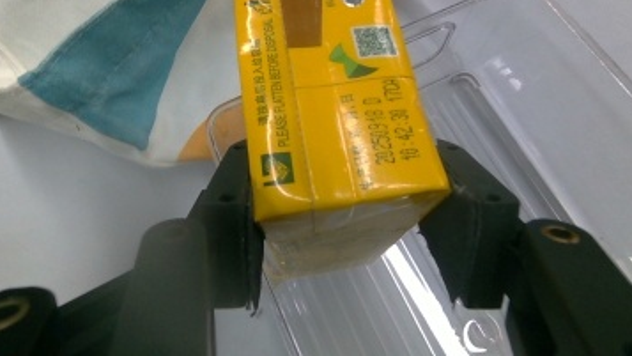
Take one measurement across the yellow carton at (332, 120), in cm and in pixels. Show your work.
True size ≈ 3.8 cm
Endpoints: (246, 133), (420, 107)
Size in pixels = √((420 − 246)² + (133 − 107)²) = 176 px
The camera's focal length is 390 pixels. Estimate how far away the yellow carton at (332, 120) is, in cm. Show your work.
Depth = focal length × true size ÷ size in pixels = 390 × 3.8 ÷ 176 = 8.4 cm
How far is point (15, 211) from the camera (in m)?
0.220
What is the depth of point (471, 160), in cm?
9.0
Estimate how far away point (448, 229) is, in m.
0.083
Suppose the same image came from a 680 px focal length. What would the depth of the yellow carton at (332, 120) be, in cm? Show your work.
Depth = focal length × true size ÷ size in pixels = 680 × 3.8 ÷ 176 = 14.7 cm
